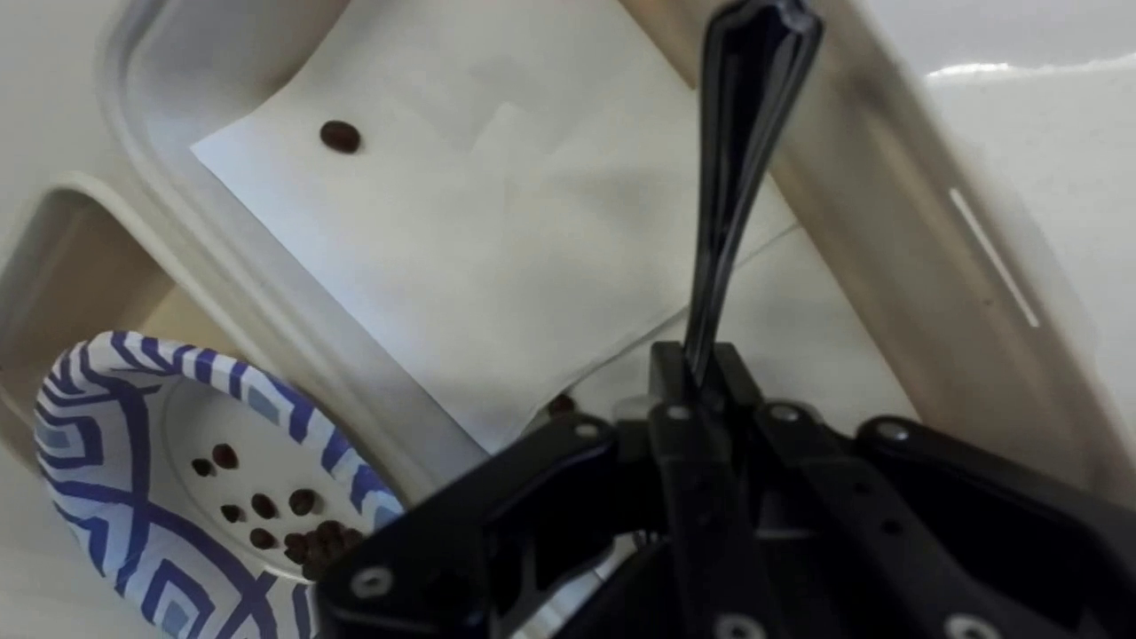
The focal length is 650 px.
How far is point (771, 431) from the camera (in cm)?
12.2
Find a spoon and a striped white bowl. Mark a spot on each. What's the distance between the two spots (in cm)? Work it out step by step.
Spoon: at (730, 178), depth ≈ 12.8 cm
Striped white bowl: at (132, 496), depth ≈ 25.5 cm
Gap across the image ≈ 22.5 cm
Depth gap = 25.5 − 12.8 = 12.7 cm
Straight-line distance = √(gap across the image² + depth gap²) = √(22.5² + 12.7²) = 25.8 cm
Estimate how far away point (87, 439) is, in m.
0.238
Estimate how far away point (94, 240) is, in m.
0.224
